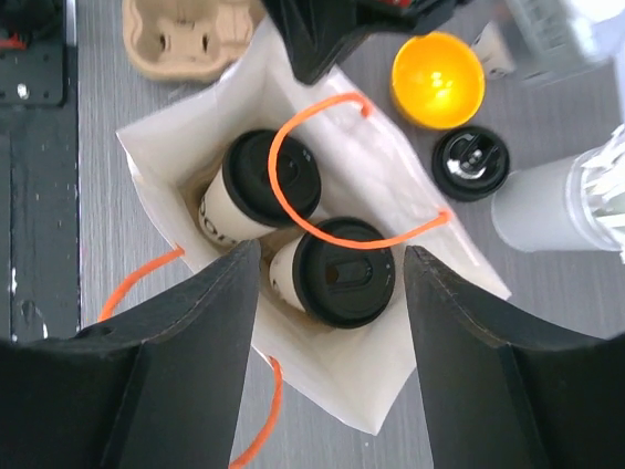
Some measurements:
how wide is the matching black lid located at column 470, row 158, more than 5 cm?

Yes.

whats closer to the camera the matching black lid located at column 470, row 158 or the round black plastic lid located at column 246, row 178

The round black plastic lid, by the look of it.

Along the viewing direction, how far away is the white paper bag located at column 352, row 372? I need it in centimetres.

Roughly 29.4 cm.

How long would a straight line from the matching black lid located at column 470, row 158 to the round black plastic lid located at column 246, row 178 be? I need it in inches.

The distance is about 11.2 in.

